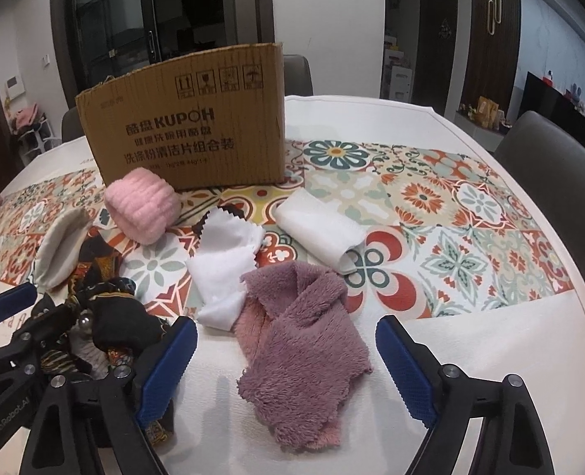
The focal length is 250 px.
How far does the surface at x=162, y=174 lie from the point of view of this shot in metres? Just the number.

0.258

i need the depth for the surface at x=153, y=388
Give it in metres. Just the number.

0.063

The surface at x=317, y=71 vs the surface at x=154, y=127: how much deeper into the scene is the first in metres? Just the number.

0.981

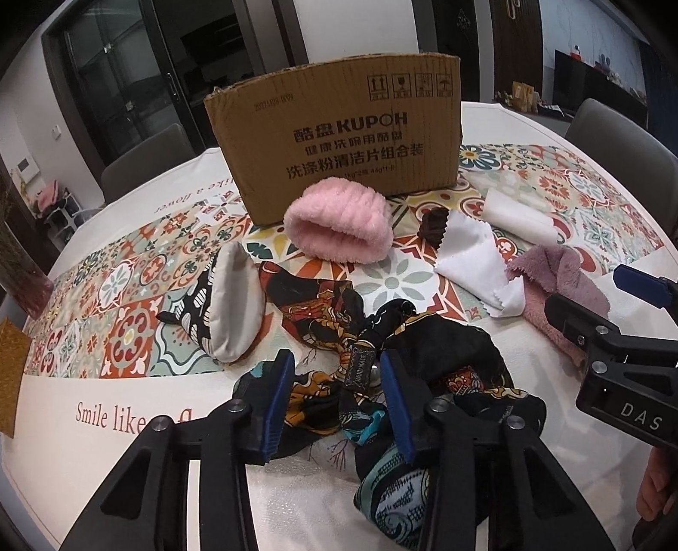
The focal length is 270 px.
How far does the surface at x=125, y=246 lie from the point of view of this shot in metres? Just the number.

0.350

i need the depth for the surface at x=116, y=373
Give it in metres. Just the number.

0.185

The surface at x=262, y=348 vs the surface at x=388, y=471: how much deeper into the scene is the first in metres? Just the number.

0.115

